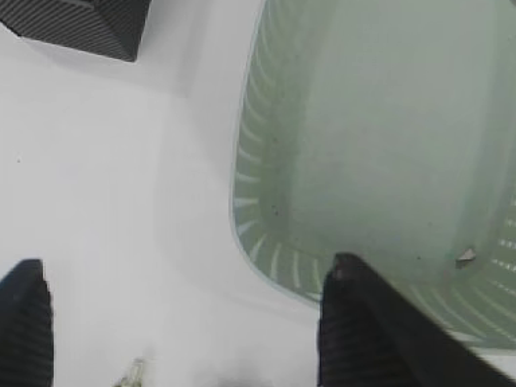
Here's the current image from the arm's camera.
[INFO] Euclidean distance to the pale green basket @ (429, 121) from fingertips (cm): 27
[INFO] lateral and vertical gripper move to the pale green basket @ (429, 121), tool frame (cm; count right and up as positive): 14, -6
